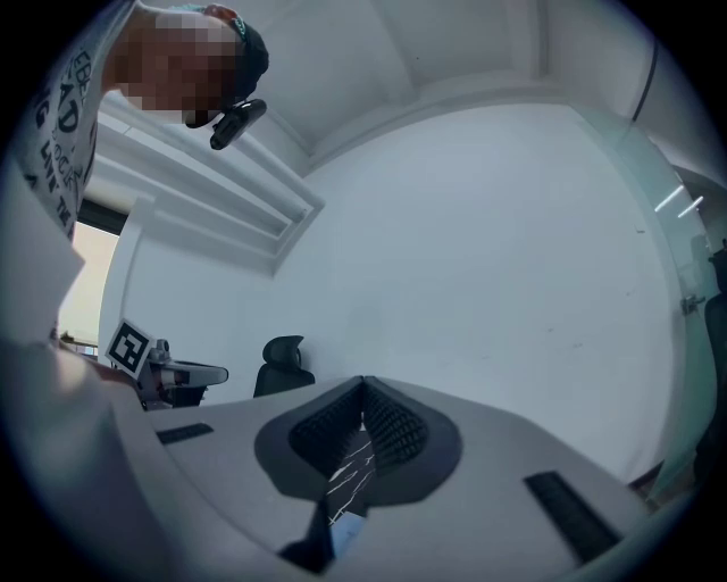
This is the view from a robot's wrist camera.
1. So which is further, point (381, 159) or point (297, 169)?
point (297, 169)
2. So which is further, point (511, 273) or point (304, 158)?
point (304, 158)
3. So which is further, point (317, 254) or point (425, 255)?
point (317, 254)
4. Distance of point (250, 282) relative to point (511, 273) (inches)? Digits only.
60.3
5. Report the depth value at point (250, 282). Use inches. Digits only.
43.6
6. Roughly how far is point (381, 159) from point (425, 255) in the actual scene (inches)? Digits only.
31.3
